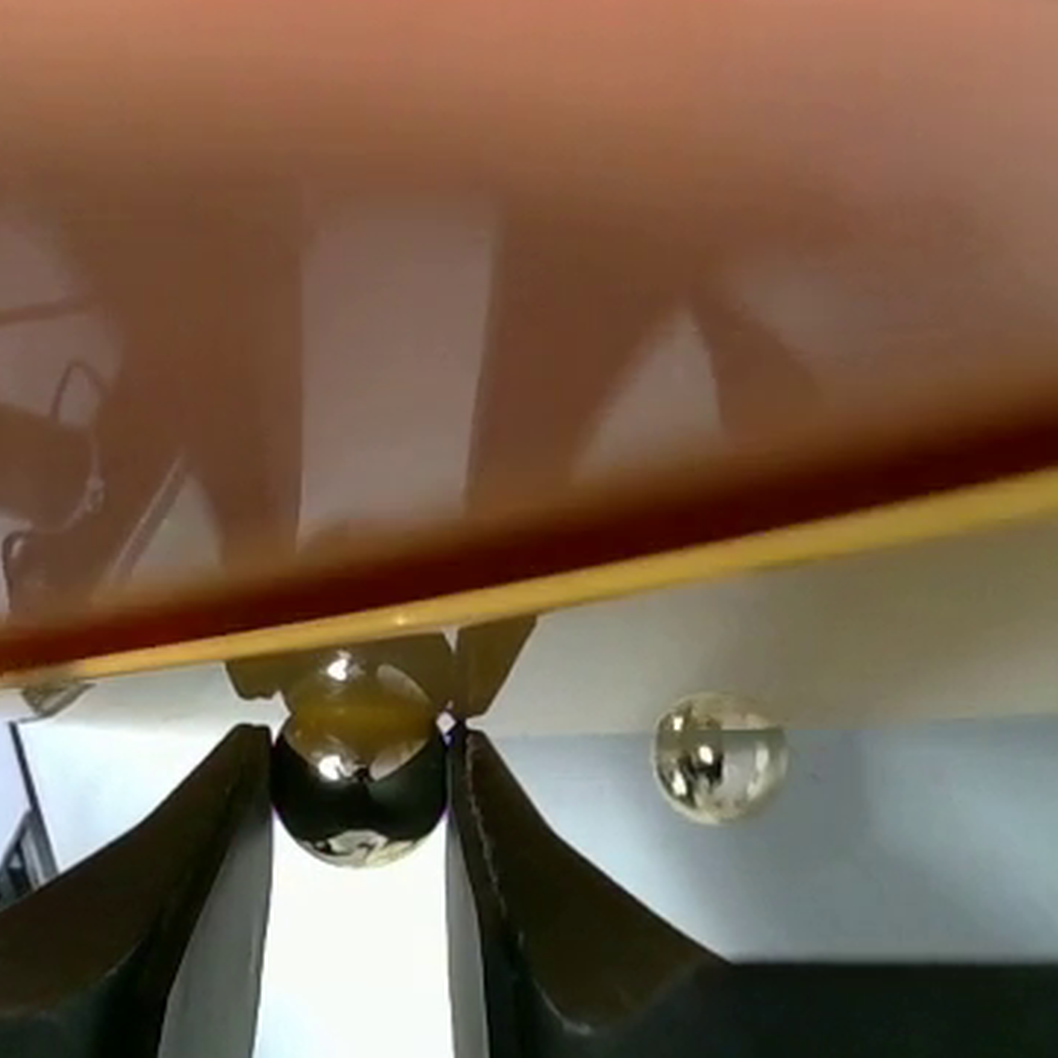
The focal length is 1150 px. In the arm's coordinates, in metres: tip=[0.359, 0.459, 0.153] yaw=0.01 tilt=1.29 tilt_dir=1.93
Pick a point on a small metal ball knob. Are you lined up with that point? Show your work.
Small metal ball knob: at (722, 757)
Going straight down, the gripper lands at: (679, 793)
Error right in the image ~ 0.010 m
Error up in the image ~ 0.005 m
Image right, in the arm's axes = (cos(yaw), sin(yaw)) = (cos(0.01), sin(0.01)) = (1.000, 0.010)
Image up, in the arm's axes = (-sin(yaw), cos(yaw)) = (-0.010, 1.000)
Move = error right * image right + error up * image up = 0.010 * (1.000, 0.010) + 0.005 * (-0.010, 1.000) = (0.010, 0.005) m
Goal = tip + move = (0.359, 0.459) + (0.010, 0.005) = (0.369, 0.464) m
Distance to move = sqrt(0.010**2 + 0.005**2) = 0.011 m
Lined up (within 0.02 m)? 0.011 < 0.02, so yes
